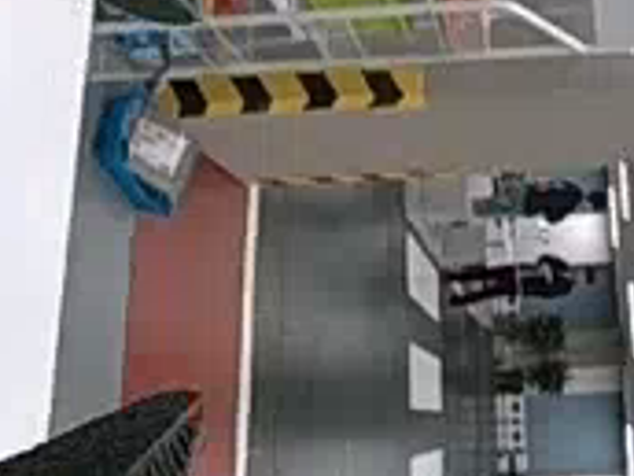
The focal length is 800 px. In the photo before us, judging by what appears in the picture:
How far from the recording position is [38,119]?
1.783ft

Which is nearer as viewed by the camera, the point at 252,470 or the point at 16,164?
the point at 16,164

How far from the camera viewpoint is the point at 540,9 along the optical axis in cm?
214.5

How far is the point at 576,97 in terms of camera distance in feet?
7.341

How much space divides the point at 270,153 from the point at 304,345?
4.425ft

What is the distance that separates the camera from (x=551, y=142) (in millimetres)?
2591

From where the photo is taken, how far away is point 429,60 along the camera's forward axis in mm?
1801

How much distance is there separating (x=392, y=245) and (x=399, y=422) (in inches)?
53.02

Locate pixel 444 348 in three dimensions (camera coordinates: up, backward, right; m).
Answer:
(-1.196, -8.632, 1.386)

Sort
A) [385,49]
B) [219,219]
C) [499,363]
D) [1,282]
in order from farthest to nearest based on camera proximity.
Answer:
[499,363] > [219,219] > [385,49] > [1,282]

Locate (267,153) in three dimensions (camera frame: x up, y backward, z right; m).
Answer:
(0.291, -2.835, -0.152)

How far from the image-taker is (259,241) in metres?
3.422

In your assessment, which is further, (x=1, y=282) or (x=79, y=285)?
(x=79, y=285)

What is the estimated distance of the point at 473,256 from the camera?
8.872 metres

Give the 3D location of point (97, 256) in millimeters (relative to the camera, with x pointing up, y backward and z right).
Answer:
(-43, -2218, -532)

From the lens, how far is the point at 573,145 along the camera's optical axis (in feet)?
8.546

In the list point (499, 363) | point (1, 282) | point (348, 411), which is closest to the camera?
point (1, 282)

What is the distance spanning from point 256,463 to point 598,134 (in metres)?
1.819

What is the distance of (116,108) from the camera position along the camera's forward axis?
2205 millimetres

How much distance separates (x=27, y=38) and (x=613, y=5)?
1.478 m

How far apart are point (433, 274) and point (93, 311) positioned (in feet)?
21.036

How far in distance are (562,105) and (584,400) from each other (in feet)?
37.940
